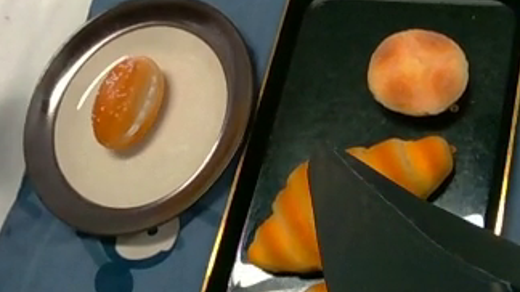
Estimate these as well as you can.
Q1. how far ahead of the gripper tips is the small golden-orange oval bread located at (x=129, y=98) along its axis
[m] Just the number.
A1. 0.24

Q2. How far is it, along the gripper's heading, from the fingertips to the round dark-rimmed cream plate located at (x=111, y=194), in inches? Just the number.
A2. 7

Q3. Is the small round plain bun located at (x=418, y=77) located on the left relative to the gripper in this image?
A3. no

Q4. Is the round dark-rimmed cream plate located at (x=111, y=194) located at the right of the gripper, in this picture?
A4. no

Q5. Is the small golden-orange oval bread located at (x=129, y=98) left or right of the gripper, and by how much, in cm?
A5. left: 3

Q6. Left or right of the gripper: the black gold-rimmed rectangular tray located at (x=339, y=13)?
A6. right

